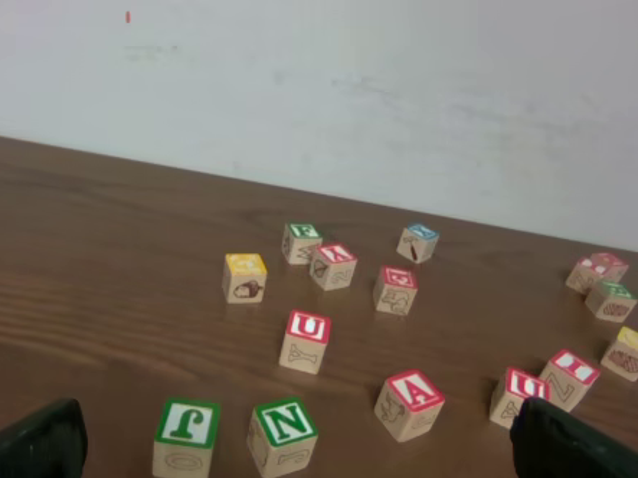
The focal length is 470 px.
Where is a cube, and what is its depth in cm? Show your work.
Pixel: (185, 438)
Opposite edges: (155, 435), (213, 444)
Size in pixels = sqrt((213 - 155)^2 + (444 - 435)^2) = 59 px
Actual size ≈ 3.0 cm
Depth = focal length * actual size / size in pixels = 470 * 3.0 / 59 = 23.9 cm
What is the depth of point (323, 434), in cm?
29.6
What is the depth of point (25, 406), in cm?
27.2
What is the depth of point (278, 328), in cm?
37.3
